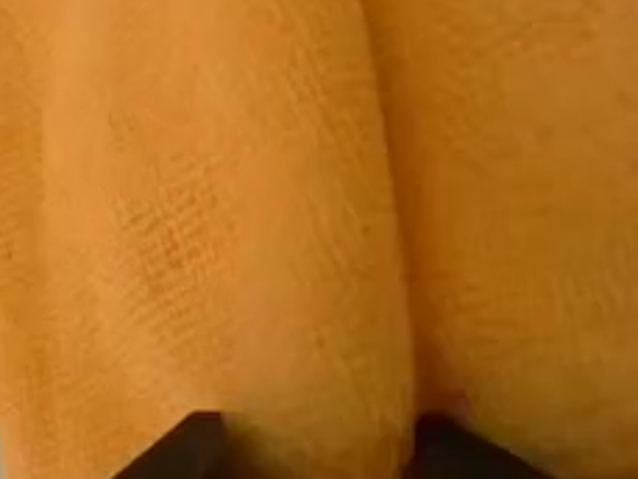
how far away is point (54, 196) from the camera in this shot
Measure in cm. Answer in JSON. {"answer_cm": 13.8}
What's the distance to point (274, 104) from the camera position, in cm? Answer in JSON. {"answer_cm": 11.2}
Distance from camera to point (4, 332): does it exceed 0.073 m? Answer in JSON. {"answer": true}
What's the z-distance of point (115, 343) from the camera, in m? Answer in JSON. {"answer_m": 0.127}
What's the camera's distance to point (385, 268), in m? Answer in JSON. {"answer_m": 0.107}
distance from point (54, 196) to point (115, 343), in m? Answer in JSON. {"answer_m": 0.027}
